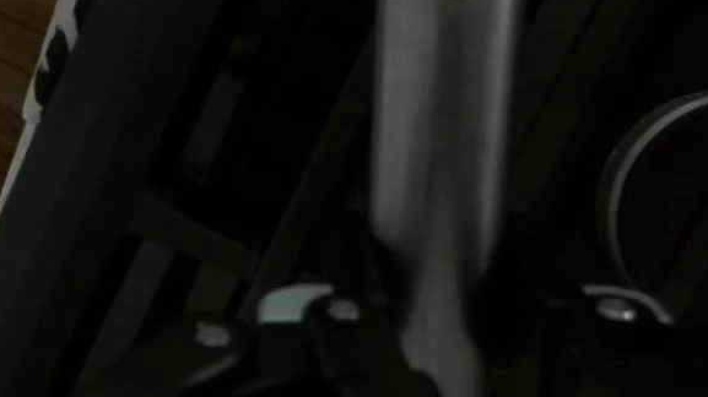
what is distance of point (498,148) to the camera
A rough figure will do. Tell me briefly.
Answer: Around 153 mm.
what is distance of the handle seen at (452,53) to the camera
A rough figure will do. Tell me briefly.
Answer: Around 146 mm.
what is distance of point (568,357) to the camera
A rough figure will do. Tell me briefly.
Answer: Around 129 mm.
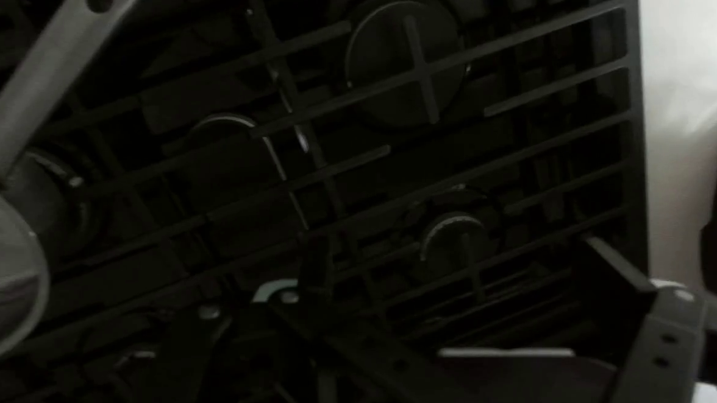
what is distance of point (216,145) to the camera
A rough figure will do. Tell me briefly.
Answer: Around 350 mm.
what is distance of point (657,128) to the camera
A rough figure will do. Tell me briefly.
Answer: Around 462 mm.
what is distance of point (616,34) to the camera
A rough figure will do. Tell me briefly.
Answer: Around 393 mm.
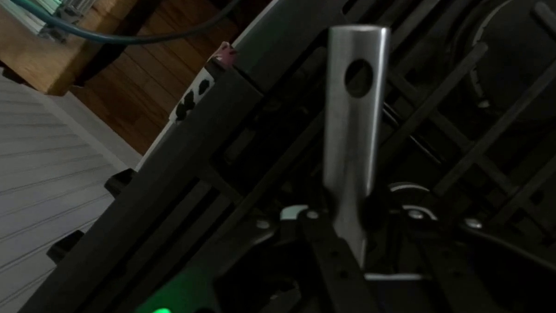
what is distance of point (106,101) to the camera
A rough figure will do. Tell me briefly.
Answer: Around 1259 mm.
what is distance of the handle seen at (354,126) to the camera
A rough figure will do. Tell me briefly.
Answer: Around 146 mm.
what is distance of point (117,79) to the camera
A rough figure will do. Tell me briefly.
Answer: Around 1250 mm.
